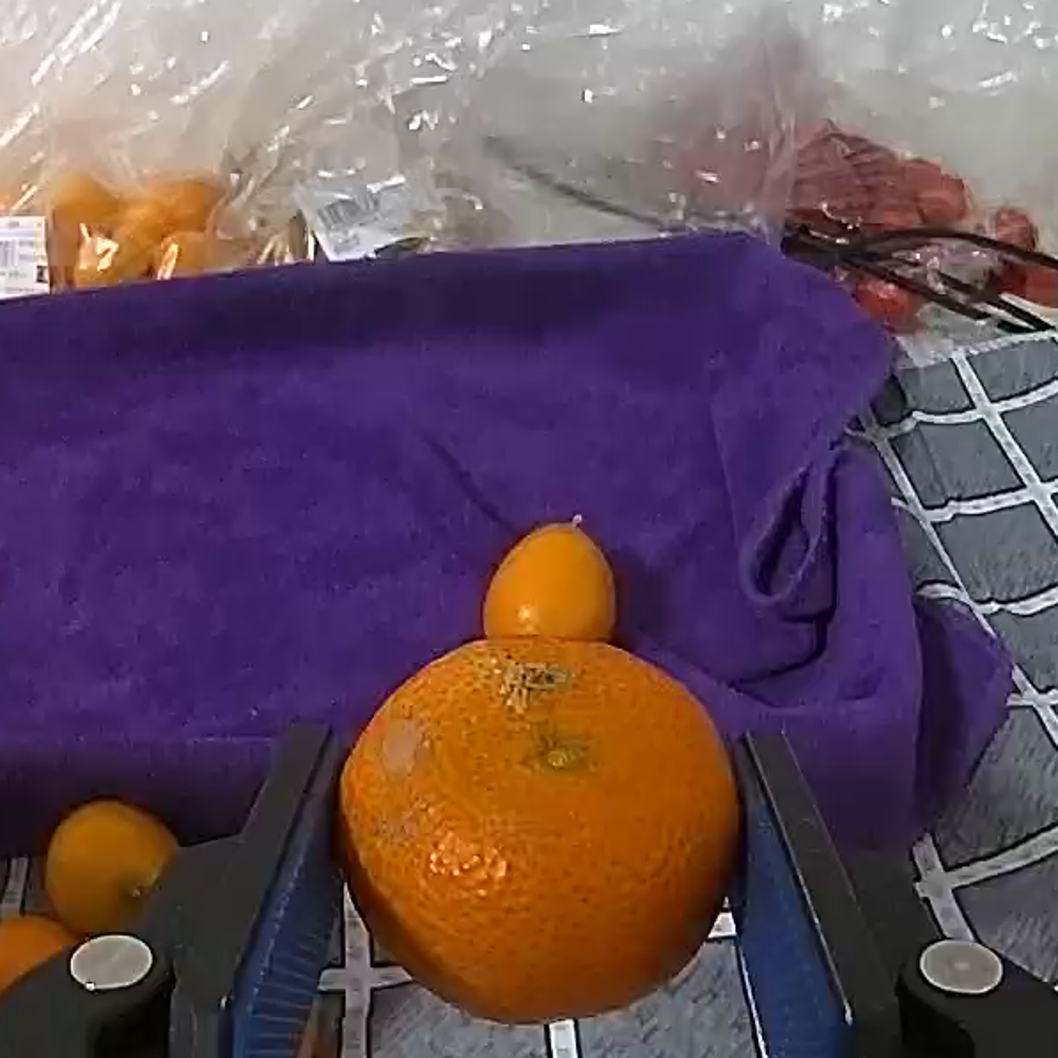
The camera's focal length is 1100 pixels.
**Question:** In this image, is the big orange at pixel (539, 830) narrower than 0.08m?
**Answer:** Yep.

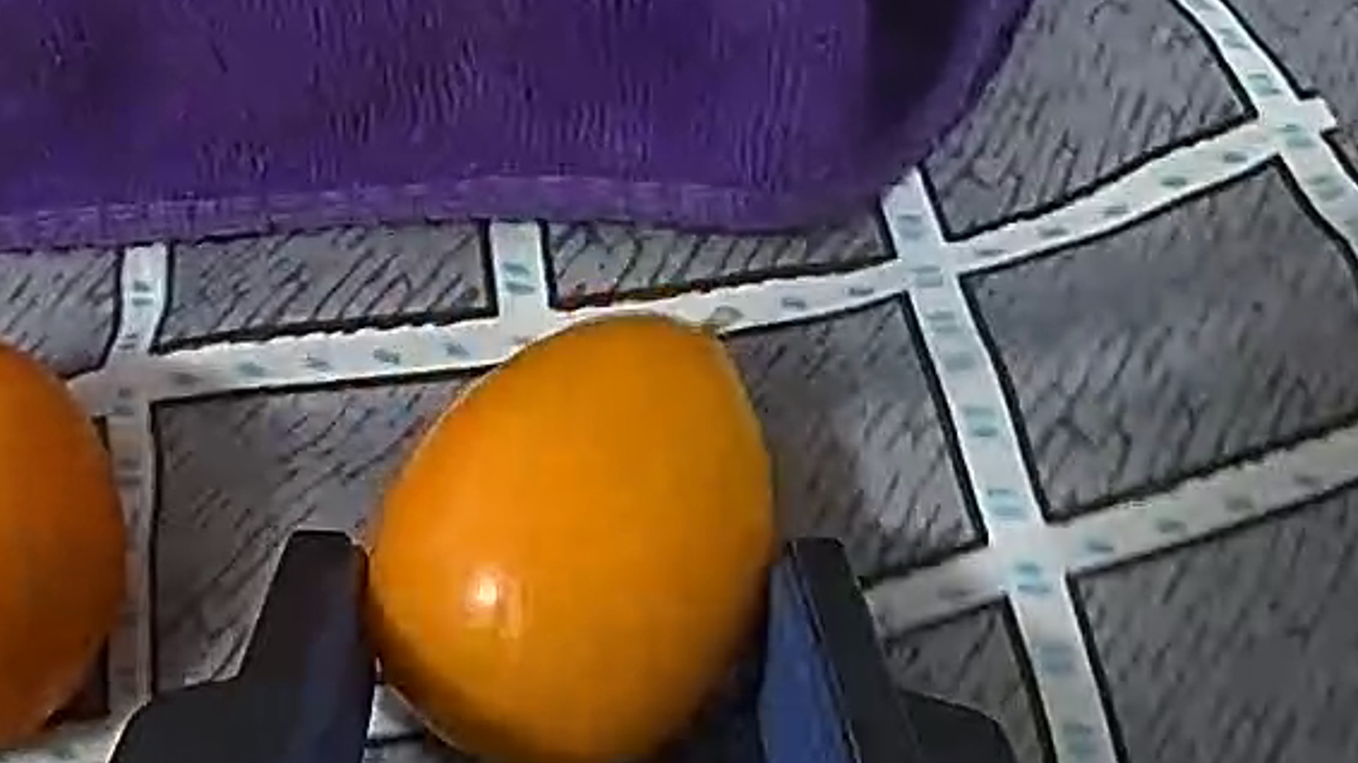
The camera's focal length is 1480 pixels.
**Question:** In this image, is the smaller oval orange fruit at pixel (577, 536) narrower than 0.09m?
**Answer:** Yep.

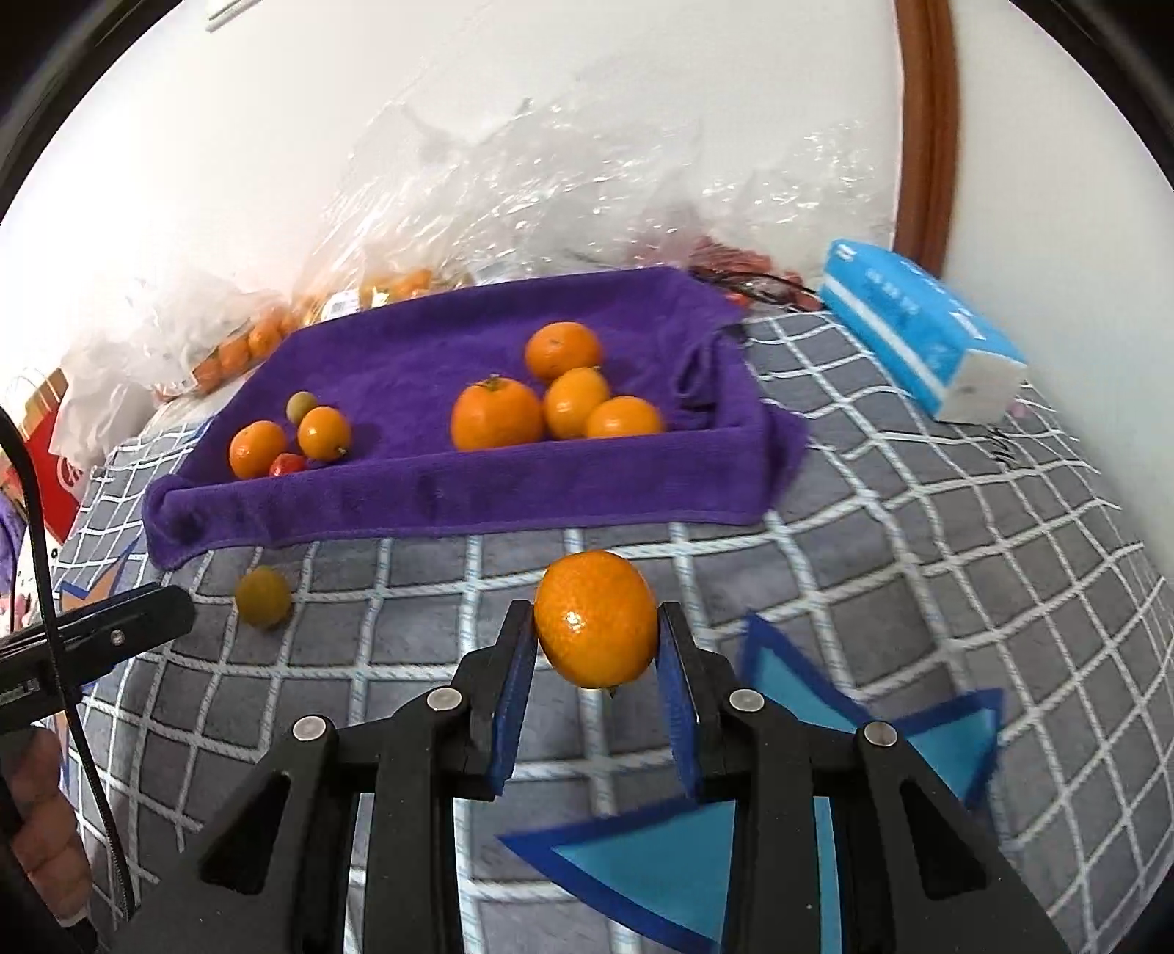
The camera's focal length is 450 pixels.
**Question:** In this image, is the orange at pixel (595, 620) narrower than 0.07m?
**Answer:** Yep.

